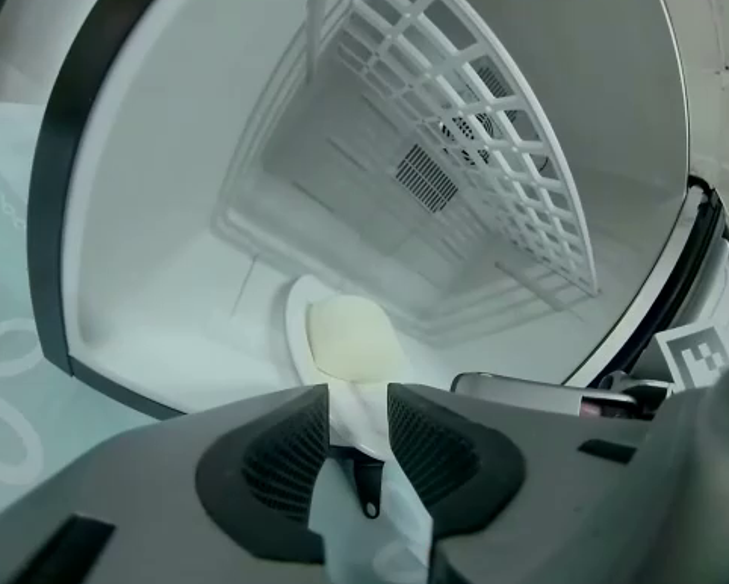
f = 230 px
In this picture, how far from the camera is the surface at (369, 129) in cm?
20.7
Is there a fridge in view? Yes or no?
Yes
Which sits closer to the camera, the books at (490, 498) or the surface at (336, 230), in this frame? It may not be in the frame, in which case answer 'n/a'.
n/a
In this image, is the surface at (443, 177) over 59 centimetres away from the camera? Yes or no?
No
